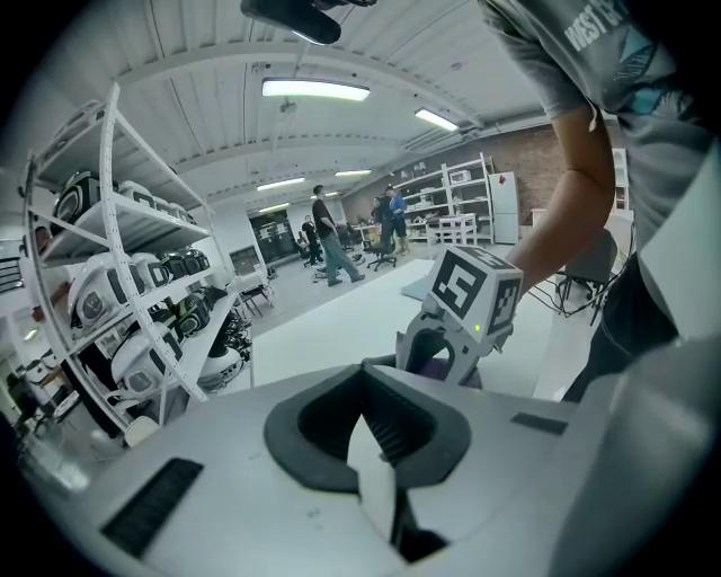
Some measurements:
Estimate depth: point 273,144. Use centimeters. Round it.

About 214 centimeters.

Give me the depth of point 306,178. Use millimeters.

About 4457 millimeters.

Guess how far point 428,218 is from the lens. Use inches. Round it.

About 172 inches.

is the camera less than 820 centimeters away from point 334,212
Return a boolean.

True

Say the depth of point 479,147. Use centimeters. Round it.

About 287 centimeters.

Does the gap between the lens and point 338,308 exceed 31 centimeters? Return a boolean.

True

